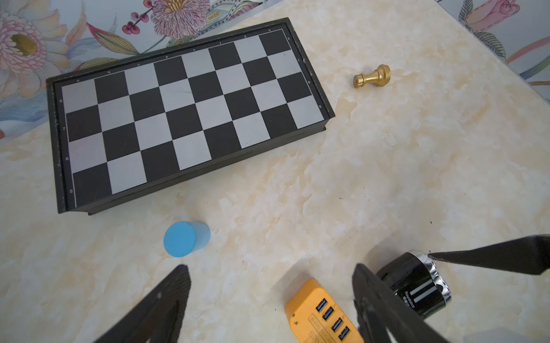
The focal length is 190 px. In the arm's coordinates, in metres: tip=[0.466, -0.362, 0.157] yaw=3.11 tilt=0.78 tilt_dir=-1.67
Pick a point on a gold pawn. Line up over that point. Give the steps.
Gold pawn: pixel (379, 77)
Spot straight below the gripper: (265, 250)
Gap right in the picture ~ 0.167 m
Gap up in the picture ~ 0.223 m
Picture right, in the arm's axes = (cos(yaw), sin(yaw)) = (cos(3.11), sin(3.11)) = (-1.000, 0.032)
Picture up, in the arm's axes = (-sin(yaw), cos(yaw)) = (-0.032, -1.000)
Move = gap right * picture right + gap up * picture up = 0.167 * (-1.000, 0.032) + 0.223 * (-0.032, -1.000) = (-0.174, -0.218) m
Goal = tip + move = (0.466, -0.362) + (-0.174, -0.218) = (0.292, -0.580) m
Length of the move = sqrt((-0.174)**2 + (-0.218)**2) = 0.279 m
Lined up before moving (within 0.02 m)? 0.279 >= 0.02, so no
